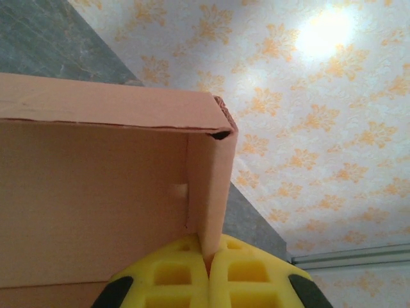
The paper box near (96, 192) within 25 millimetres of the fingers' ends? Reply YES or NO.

NO.

